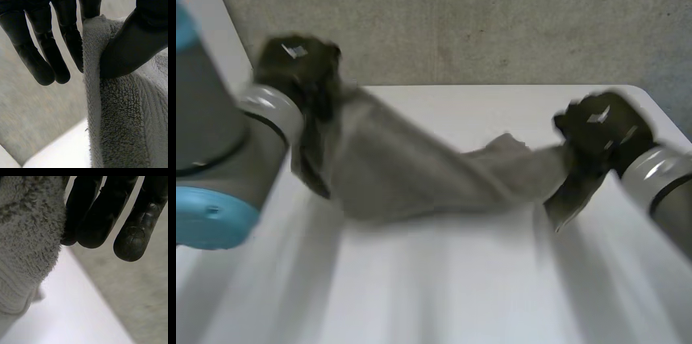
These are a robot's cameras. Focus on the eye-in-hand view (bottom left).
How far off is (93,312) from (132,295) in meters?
0.148

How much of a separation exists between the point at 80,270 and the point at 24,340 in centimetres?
35.2

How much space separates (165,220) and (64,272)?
0.332m

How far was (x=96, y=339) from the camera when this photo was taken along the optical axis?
55.2cm

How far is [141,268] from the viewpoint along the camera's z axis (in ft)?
2.183

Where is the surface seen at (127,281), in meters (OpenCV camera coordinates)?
(0.139, 0.070, 0.684)

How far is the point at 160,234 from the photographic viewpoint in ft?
2.093

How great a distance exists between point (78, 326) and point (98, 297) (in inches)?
7.12

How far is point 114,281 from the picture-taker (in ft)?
2.290

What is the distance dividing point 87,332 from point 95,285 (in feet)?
0.674

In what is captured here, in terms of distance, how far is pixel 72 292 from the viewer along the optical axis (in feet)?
1.933

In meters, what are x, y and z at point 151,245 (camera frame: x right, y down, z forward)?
(0.203, -0.042, 0.648)

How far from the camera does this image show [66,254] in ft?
2.320

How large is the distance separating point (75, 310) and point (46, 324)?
0.388ft

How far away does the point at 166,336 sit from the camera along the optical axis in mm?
659

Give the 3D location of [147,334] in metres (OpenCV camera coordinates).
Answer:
(0.201, 0.237, 0.677)

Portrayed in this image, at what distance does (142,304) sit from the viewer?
2.211 ft

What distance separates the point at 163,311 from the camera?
2.149 feet
